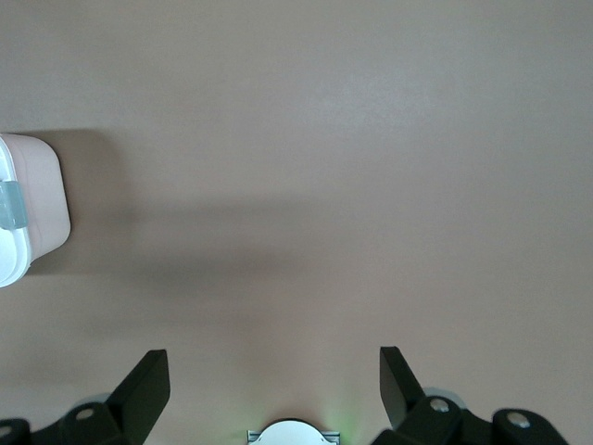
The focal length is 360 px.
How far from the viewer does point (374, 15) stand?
54.1 centimetres

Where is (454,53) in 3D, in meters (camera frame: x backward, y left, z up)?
(-0.548, -0.240, 0.263)

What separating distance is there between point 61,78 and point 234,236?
38.5cm

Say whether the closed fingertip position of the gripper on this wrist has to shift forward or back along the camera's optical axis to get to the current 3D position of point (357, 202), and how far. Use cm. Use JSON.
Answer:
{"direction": "forward", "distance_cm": 44.3}

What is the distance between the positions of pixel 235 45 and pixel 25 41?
0.342 meters

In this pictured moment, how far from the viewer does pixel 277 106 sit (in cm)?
57.8

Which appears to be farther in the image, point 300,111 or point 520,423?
point 300,111

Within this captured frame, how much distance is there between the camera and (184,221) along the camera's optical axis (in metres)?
0.628

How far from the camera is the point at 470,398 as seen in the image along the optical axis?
680mm

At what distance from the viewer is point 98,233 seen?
0.640m

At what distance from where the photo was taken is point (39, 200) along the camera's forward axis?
0.542 metres

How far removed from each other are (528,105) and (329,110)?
1.028ft

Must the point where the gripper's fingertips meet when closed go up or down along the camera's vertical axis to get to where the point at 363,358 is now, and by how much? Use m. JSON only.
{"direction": "down", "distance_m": 0.193}

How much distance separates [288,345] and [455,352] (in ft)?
1.016

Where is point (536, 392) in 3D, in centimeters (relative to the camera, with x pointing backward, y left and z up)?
(-67.1, -45.0, -31.9)

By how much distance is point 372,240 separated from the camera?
62.0cm

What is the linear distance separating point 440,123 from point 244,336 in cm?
50.6

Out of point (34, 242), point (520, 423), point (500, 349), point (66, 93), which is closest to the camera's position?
point (520, 423)

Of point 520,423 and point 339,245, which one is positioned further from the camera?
point 339,245

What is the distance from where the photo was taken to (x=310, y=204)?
611mm

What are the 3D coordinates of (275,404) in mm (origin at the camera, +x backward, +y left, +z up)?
(-703, 46, -356)

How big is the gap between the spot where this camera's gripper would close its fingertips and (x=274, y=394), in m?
0.602

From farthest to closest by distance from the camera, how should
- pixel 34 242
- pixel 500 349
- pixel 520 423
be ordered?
pixel 500 349
pixel 34 242
pixel 520 423

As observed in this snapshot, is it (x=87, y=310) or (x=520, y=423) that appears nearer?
(x=520, y=423)

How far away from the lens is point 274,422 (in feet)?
2.338

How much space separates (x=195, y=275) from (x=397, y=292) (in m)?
0.366

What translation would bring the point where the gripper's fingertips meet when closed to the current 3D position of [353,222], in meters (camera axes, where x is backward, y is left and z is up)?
(-0.451, -0.104, 0.061)
